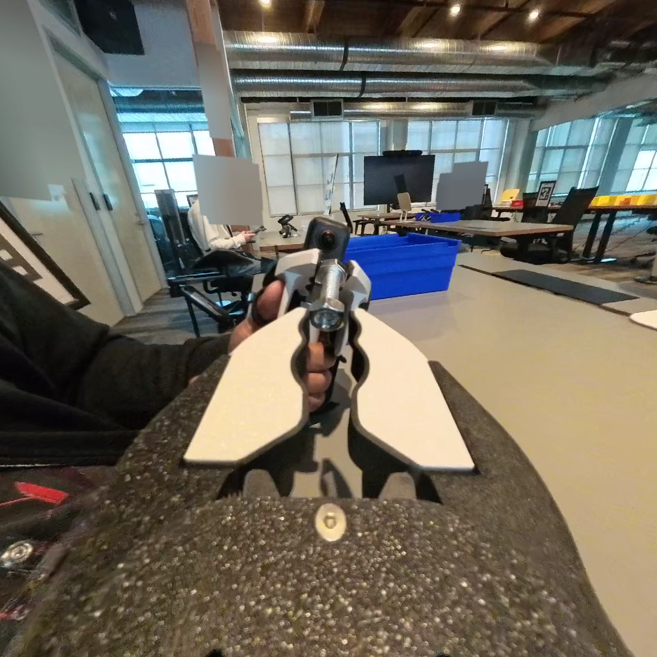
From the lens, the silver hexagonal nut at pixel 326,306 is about 0.14 m away.
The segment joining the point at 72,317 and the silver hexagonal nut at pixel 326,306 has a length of 0.34 m.
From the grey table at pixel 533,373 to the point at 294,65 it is 5.25 m.
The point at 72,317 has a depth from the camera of 0.32 m.
